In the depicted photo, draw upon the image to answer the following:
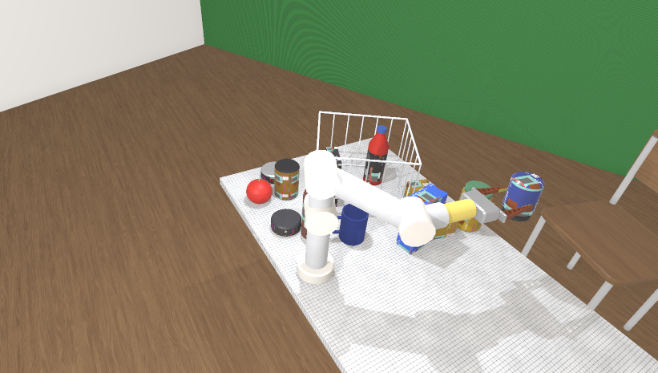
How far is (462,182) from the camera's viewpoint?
272.7 centimetres

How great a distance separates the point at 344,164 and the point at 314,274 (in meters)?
0.534

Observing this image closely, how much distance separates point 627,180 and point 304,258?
64.20 inches

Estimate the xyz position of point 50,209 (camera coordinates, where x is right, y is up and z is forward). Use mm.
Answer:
(-1513, -126, 2195)

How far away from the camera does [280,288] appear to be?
1.906 metres

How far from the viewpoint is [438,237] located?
1.152 meters

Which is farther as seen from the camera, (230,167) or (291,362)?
(230,167)

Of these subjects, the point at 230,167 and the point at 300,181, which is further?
the point at 230,167

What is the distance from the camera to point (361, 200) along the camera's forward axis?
81.7 centimetres

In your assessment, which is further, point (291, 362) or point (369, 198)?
point (291, 362)

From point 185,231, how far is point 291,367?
0.953 m

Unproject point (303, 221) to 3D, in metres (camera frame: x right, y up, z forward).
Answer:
(-0.069, -0.095, 1.084)

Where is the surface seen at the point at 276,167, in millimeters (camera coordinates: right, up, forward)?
(-153, 56, 1180)

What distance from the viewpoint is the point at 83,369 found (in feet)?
5.036

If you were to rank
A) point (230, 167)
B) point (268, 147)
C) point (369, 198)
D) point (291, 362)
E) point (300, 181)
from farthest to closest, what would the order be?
point (268, 147), point (230, 167), point (291, 362), point (300, 181), point (369, 198)

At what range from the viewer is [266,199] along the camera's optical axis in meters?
1.183

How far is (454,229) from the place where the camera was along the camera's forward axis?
1149 millimetres

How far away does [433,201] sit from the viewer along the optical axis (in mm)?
1013

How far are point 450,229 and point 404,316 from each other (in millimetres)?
325

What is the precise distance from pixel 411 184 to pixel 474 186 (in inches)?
7.49

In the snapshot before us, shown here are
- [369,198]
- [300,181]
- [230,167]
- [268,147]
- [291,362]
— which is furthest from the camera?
[268,147]

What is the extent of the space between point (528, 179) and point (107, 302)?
1747 millimetres

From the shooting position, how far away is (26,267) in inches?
74.13
